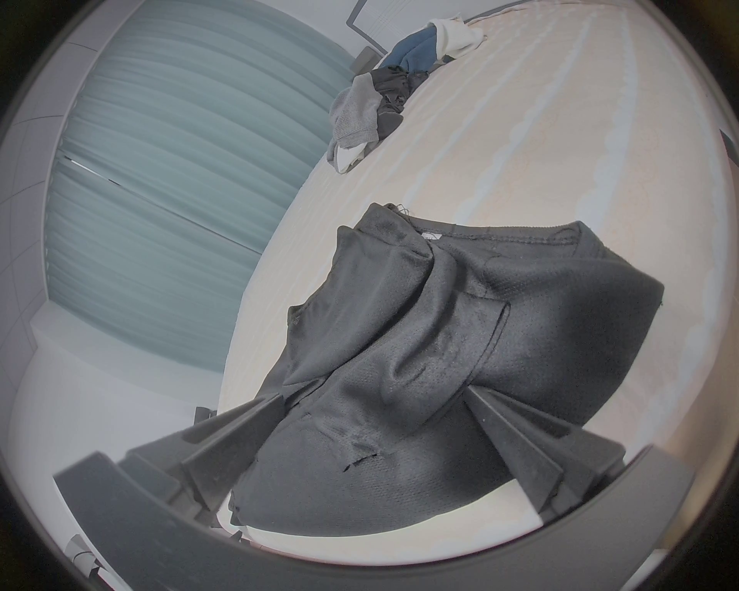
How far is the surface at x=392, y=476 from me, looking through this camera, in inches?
About 3.1 in from the camera.
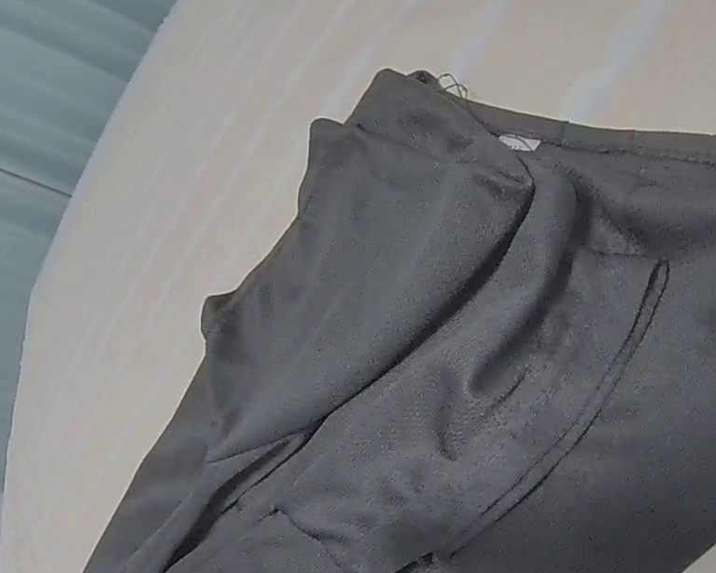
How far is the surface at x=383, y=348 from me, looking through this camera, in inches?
About 6.4 in from the camera.
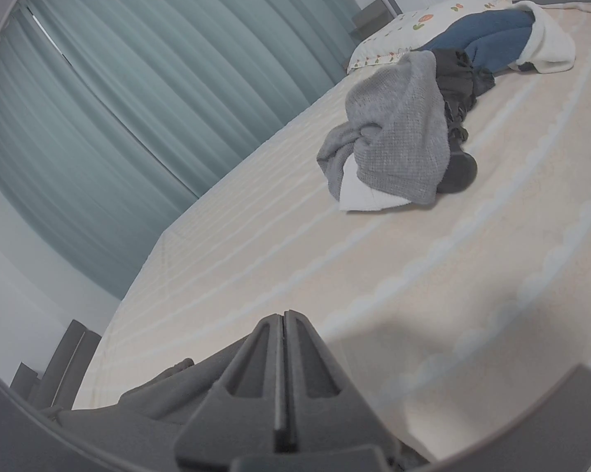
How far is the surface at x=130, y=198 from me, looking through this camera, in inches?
About 53.4 in from the camera.
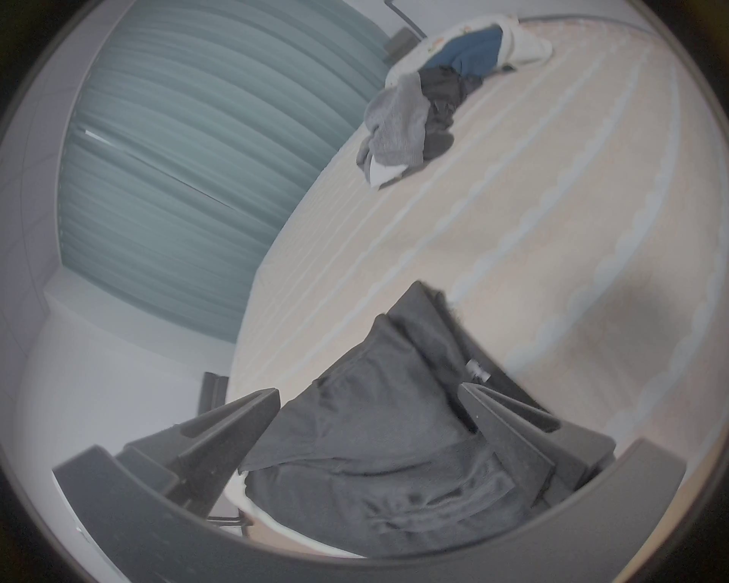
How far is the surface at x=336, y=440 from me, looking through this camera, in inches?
About 6.9 in from the camera.
